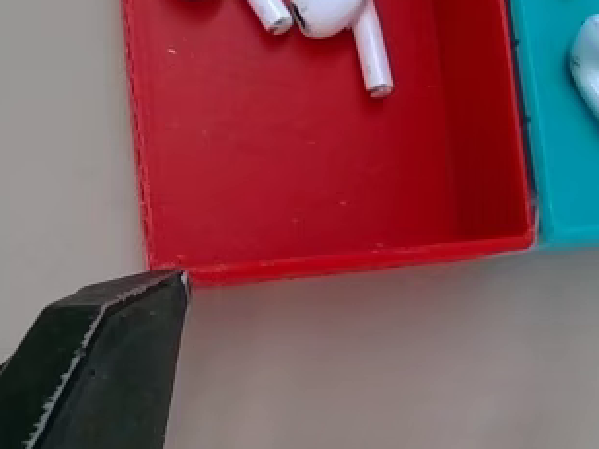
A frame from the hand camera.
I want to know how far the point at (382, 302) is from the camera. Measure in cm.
Somewhere near 16.9 cm.
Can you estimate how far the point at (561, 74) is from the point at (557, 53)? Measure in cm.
Estimated: 0.5 cm.
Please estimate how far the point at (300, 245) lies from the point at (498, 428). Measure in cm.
About 6.1 cm.
